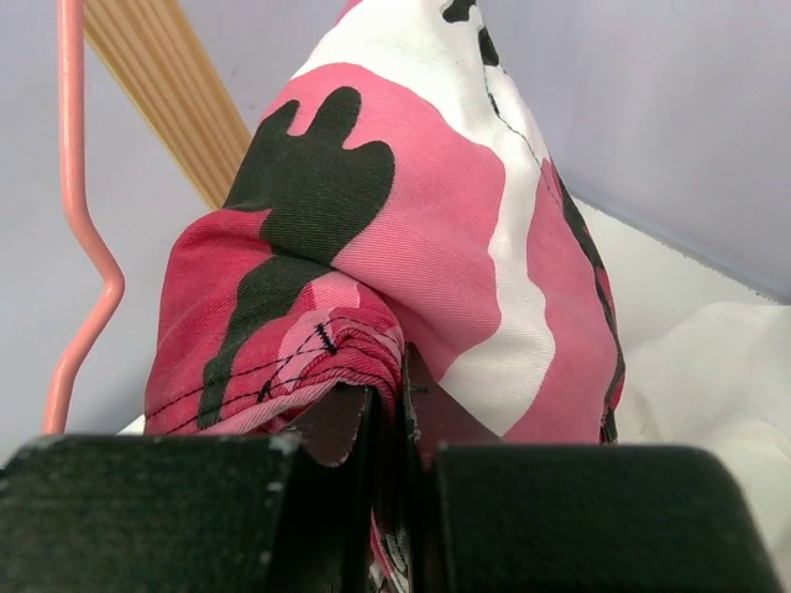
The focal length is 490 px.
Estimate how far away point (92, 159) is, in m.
0.408
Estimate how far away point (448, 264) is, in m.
0.133
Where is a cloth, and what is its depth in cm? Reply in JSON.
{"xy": [399, 210], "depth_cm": 13.1}
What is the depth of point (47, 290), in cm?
44.2
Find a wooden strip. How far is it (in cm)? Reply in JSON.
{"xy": [146, 42], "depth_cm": 23.8}
